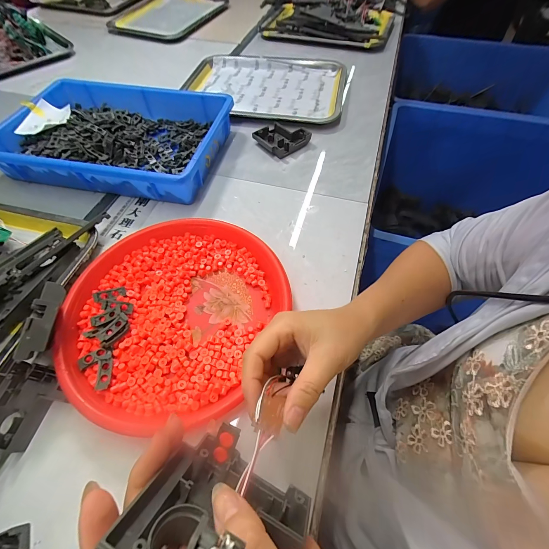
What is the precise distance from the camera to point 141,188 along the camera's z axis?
423 millimetres

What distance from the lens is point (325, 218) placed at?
42.2 centimetres

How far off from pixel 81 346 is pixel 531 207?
45.8 centimetres

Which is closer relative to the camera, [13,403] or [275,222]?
[13,403]

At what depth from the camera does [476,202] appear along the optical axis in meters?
0.91

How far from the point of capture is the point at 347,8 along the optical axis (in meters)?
0.79

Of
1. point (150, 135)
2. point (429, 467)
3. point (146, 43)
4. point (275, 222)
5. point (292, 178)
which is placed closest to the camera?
point (429, 467)

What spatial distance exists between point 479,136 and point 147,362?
3.206 feet

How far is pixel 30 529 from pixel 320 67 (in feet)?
2.97

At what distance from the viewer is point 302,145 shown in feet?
1.66

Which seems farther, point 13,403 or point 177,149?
point 177,149

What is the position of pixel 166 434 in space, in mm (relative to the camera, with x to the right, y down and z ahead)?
(-61, 89, 153)

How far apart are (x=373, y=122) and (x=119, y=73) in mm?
795

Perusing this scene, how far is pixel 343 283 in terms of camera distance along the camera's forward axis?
0.36m

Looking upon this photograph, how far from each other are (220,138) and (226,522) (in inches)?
20.63

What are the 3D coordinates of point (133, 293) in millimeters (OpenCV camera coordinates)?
(-176, 24, 341)

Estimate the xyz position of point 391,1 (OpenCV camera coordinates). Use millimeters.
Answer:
(405, -943, 946)

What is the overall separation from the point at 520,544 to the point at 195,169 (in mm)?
482

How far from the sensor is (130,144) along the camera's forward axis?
0.50m

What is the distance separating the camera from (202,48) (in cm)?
78.1

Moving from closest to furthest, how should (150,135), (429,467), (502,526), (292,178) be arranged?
(502,526), (429,467), (292,178), (150,135)

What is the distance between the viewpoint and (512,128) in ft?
2.43
